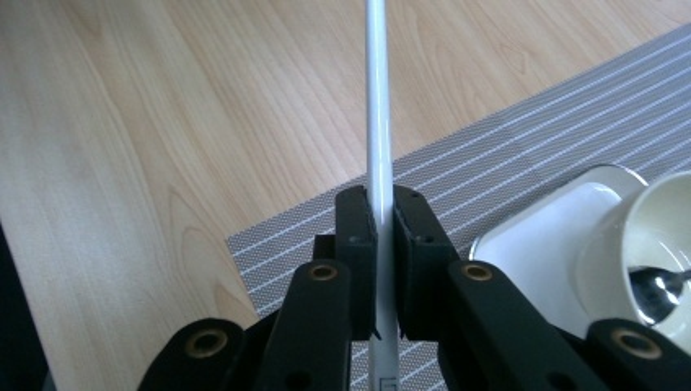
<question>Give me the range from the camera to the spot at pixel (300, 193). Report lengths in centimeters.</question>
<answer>The spot at pixel (300, 193) sits about 24.4 centimeters away.</answer>
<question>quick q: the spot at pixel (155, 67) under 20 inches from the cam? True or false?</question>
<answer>true</answer>
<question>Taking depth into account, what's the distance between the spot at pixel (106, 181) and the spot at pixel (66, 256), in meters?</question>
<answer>approx 0.052 meters</answer>
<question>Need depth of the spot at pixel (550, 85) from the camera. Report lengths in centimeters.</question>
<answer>28.7 centimeters or so.</answer>
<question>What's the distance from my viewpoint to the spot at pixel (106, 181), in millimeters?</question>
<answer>The depth is 235 millimeters.</answer>
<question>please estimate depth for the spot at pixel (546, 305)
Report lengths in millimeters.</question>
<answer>Somewhere near 232 millimeters.</answer>
